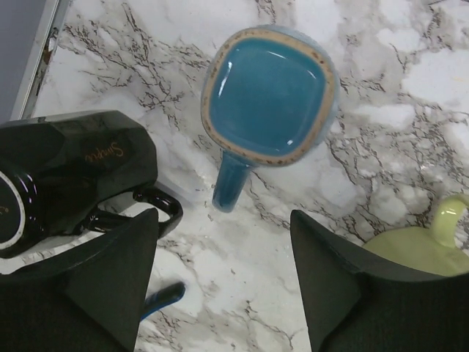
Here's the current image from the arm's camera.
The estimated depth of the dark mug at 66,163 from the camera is one hundred fifty-three millimetres.
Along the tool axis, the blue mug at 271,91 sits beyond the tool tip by seventeen millimetres.
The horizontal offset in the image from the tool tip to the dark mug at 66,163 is eighty-five millimetres left.
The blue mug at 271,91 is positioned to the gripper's right.
